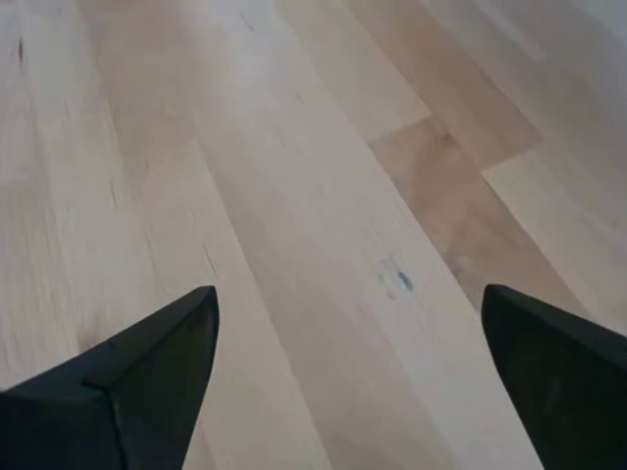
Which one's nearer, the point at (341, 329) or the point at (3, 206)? the point at (341, 329)
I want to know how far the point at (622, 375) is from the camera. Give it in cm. 6.5 cm
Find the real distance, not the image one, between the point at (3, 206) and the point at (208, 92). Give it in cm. 14.6 cm
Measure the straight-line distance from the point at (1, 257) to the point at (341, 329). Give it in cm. 19.8 cm
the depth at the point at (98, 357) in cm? 6.7 cm
